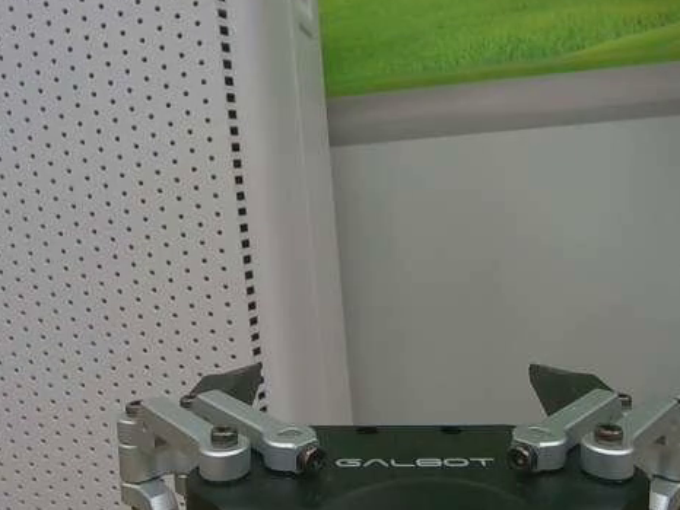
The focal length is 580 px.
Which is at a greater distance from the camera, the spot at pixel column 215, row 93 or the spot at pixel column 520, row 303? the spot at pixel column 520, row 303
So how far away from us is the spot at pixel column 470, row 337 in this picture? 102.9 cm
Check whether the distance from the camera to the spot at pixel column 419, row 92 is below 200 cm. yep
Can you tell how much farther the camera is from the spot at pixel column 431, row 96 than from the spot at pixel column 242, row 244? 46.0 cm
